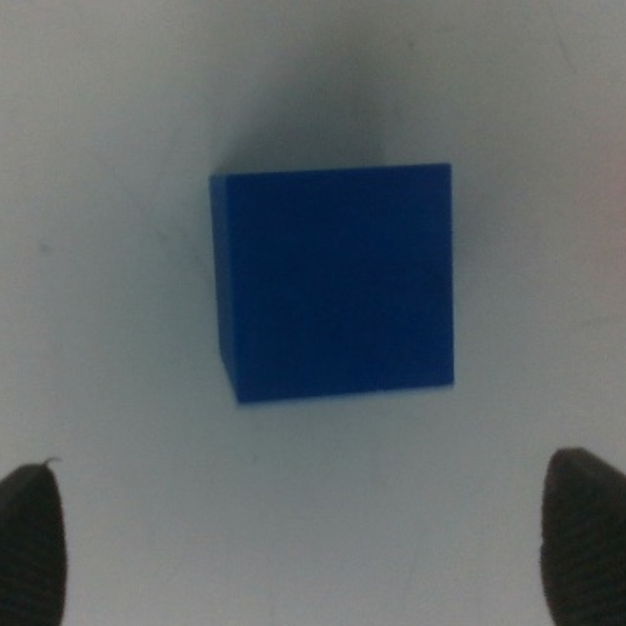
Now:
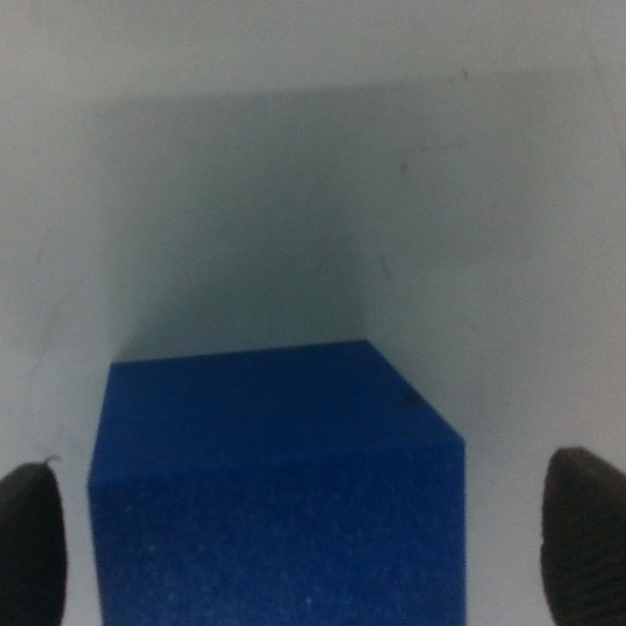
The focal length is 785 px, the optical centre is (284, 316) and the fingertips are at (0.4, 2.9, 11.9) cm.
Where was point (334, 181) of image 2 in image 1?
[364, 51]
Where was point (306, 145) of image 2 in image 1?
[345, 25]
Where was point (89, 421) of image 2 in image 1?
[192, 216]
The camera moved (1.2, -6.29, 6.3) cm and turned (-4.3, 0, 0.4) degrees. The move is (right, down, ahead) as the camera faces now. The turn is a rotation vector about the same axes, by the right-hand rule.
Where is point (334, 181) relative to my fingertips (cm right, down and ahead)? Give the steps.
Match in image 1: (364, 51)
Lens distortion: small
With the camera's turn undone = (364, 51) rotated by (4.3, 0, -0.4) degrees = (364, -17)
Disparity in y = -17 - 181 = -198 px
Pixels from centre = -17 - 316 = -333 px
Depth = (focal length · move down - pixels from centre · move ahead) / disparity = (785 · (-6.29) - (-333) · 6.3) / (-198) = (-4937.65 - (-2097.9)) / (-198) = -2839.75 / (-198) = 14.3 cm
Right of the camera = (x - centre x) · depth / focal length = (334 - 284) · 14.3 / 785 = 0.9 cm
Down from the camera = (y - centre y) · depth / focal length = (181 - 316) · 14.3 / 785 = -2.5 cm
Offset = (right, down, depth) - fingertips = (0.9, -2.5, 14.3) - (0.4, 2.9, 11.9) = (0.5, -5.4, 2.4) cm
Is that point where the fingertips would close? no
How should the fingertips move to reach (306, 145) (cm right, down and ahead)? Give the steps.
Match in image 1: (345, 25)
Lens distortion: small
With the camera's turn undone = (345, 25) rotated by (4.3, 0, -0.4) degrees = (345, -44)
Disparity in y = -44 - 145 = -189 px
Pixels from centre = -44 - 316 = -360 px
Depth = (focal length · move down - pixels from centre · move ahead) / disparity = (785 · (-6.29) - (-360) · 6.3) / (-189) = (-4937.65 - (-2268)) / (-189) = -2669.65 / (-189) = 14.1 cm
Right of the camera = (x - centre x) · depth / focal length = (306 - 284) · 14.1 / 785 = 0.4 cm
Down from the camera = (y - centre y) · depth / focal length = (145 - 316) · 14.1 / 785 = -3.1 cm
Offset = (right, down, depth) - fingertips = (0.4, -3.1, 14.1) - (0.4, 2.9, 11.9) = (0.0, -6.0, 2.2) cm
Is that point where the fingertips would close? no
